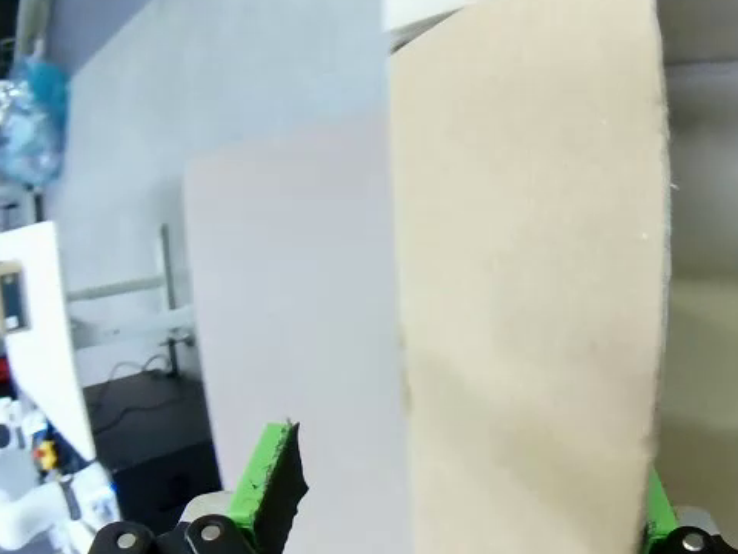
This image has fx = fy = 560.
Give the depth of the point at (478, 40) relative to the camera. (in m) No need to be exact. Number only. -> 0.14
Give the depth of the point at (171, 383) relative to the camera. (in m) No need to be exact. Number only. -> 1.97
Give the depth of the point at (652, 86) relative to the camera. (in m) No need to be exact. Number only. -> 0.09
Give the depth of the point at (608, 448) relative to the camera. (in m) No need to be exact. Number only. -> 0.11
Give the depth of the point at (49, 297) relative to the camera. (in m) No need to be exact. Number only. -> 1.19
